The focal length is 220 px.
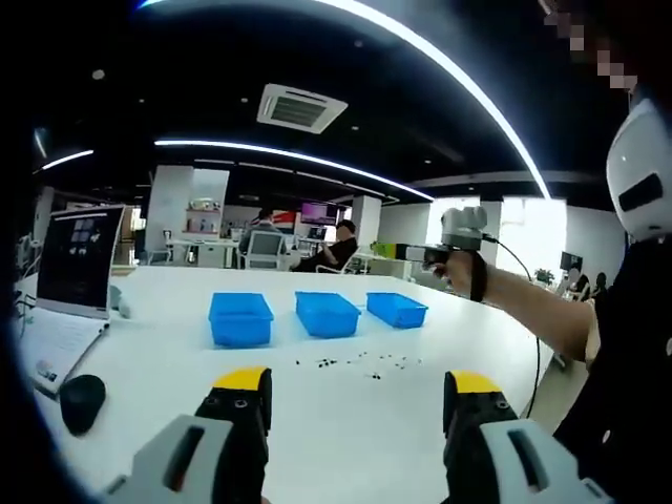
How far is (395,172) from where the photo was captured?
4.14 meters

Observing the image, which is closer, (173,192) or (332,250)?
(332,250)

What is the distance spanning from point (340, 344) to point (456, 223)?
30.3cm

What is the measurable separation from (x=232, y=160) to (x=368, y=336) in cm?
497.2

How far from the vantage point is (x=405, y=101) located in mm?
1836

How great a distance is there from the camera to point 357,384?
0.29 metres

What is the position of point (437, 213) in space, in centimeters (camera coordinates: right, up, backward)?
(199.4, 134.8, -480.9)

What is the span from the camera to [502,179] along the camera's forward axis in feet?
9.72

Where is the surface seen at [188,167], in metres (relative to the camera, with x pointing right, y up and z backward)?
(-3.639, 2.305, -3.507)

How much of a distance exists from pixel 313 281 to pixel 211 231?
131.51 inches

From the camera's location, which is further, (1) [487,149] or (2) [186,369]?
(1) [487,149]

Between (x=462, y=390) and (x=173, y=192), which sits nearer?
(x=462, y=390)

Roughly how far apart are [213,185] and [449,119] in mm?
3944

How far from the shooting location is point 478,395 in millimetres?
75

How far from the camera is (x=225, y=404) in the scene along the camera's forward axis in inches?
2.55

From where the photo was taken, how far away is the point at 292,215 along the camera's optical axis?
4965 mm

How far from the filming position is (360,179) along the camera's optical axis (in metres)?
4.68
